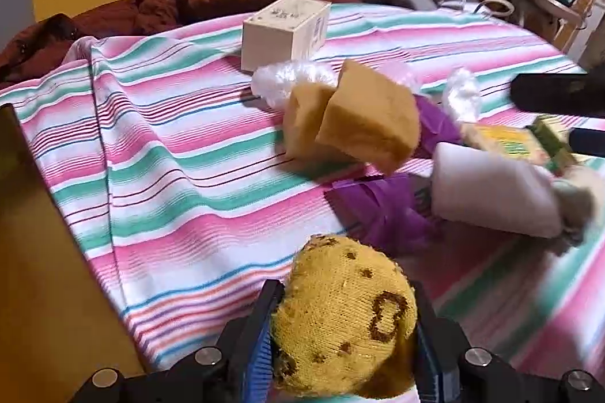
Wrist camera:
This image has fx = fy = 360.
To fit around the yellow knitted sock ball seen at (x=344, y=318), the fingers should spread 4.2 cm.
Looking through the camera, the sponge seen at (x=370, y=121) is about 21.0 cm away.
To fit around the sponge seen at (x=370, y=121), the fingers should spread 6.1 cm.
